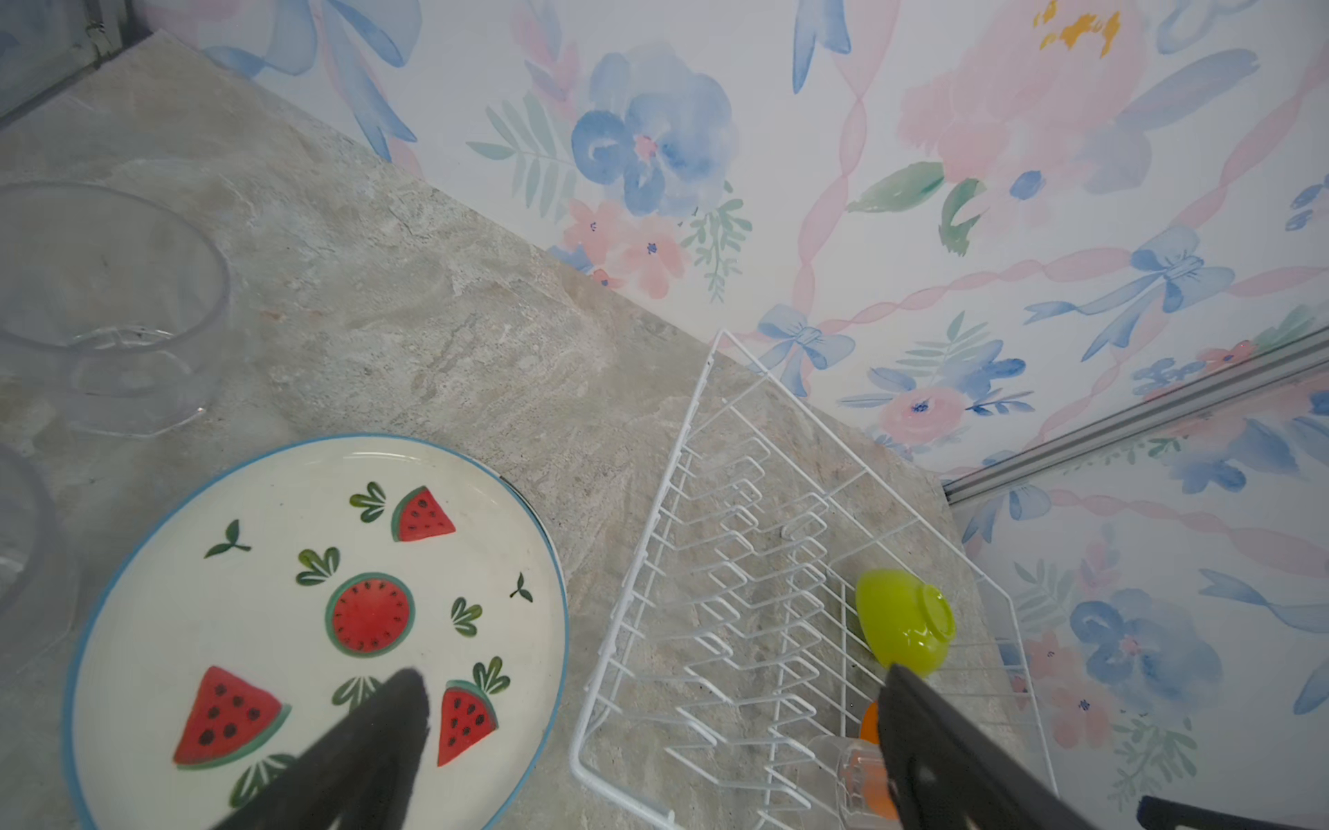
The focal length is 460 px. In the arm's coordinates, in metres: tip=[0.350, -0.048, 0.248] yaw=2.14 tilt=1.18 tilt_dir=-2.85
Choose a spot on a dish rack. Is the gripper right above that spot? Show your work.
Dish rack: pixel (736, 667)
Where the gripper would land: (404, 754)
Error right in the picture ≈ 0.244 m
Error up in the picture ≈ 0.062 m
Picture right, in the arm's axes = (cos(yaw), sin(yaw)) = (cos(2.14), sin(2.14)) = (-0.539, 0.842)
Picture up, in the arm's axes = (-sin(yaw), cos(yaw)) = (-0.842, -0.539)
Move = error right * picture right + error up * picture up = 0.244 * (-0.539, 0.842) + 0.062 * (-0.842, -0.539) = (-0.184, 0.172) m
New position = tip + move = (0.350, -0.048) + (-0.184, 0.172) = (0.166, 0.124) m
Length of the move = sqrt((-0.184)^2 + 0.172^2) = 0.252 m
Lined up (within 0.02 m)? 0.252 >= 0.02, so no
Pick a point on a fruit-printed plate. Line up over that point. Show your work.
Fruit-printed plate: pixel (357, 560)
Where the gripper would land: (404, 754)
Error right in the picture ≈ -0.053 m
Error up in the picture ≈ 0.079 m
Picture right, in the arm's axes = (cos(yaw), sin(yaw)) = (cos(2.14), sin(2.14)) = (-0.539, 0.842)
Picture up, in the arm's axes = (-sin(yaw), cos(yaw)) = (-0.842, -0.539)
Move = error right * picture right + error up * picture up = -0.053 * (-0.539, 0.842) + 0.079 * (-0.842, -0.539) = (-0.038, -0.087) m
New position = tip + move = (0.350, -0.048) + (-0.038, -0.087) = (0.312, -0.135) m
Length of the move = sqrt((-0.038)^2 + (-0.087)^2) = 0.095 m
Already lined up (within 0.02 m)? 0.095 >= 0.02, so no
